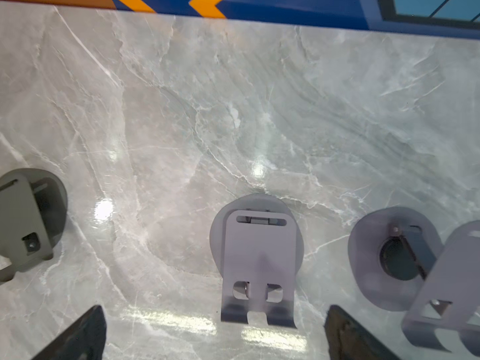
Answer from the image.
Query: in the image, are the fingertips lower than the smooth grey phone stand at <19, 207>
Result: yes
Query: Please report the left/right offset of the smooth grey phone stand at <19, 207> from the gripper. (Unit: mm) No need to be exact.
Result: left: 177
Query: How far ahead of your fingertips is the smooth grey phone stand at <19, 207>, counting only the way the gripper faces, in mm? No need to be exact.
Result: 109
